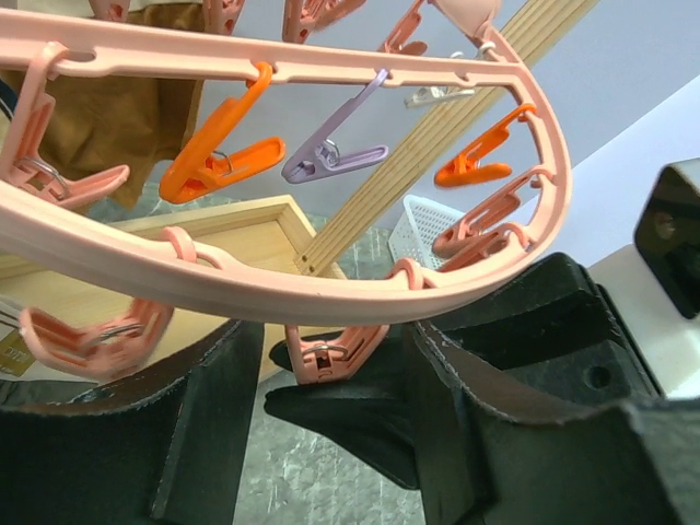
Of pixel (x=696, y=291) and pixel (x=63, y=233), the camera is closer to pixel (x=63, y=233).
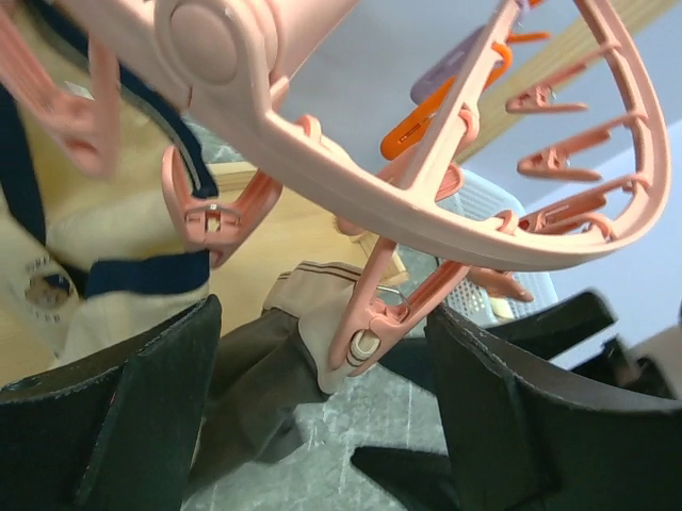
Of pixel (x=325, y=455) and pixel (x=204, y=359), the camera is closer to pixel (x=204, y=359).
